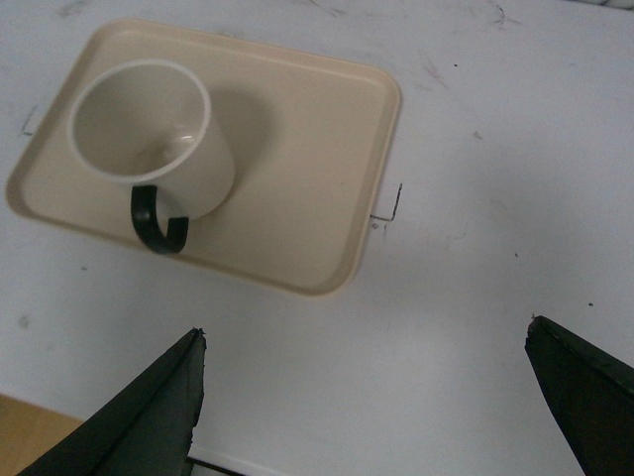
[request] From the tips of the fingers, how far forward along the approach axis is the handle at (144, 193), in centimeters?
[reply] ~16.0cm
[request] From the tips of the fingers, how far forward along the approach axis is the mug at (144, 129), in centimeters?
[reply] ~24.2cm
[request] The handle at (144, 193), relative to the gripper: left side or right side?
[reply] left
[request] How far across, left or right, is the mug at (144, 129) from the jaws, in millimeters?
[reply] left 148mm
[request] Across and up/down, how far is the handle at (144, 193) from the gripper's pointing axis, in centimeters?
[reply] left 12.1cm, down 3.0cm
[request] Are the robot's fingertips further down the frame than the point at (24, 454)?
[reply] no
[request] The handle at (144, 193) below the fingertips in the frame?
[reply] no
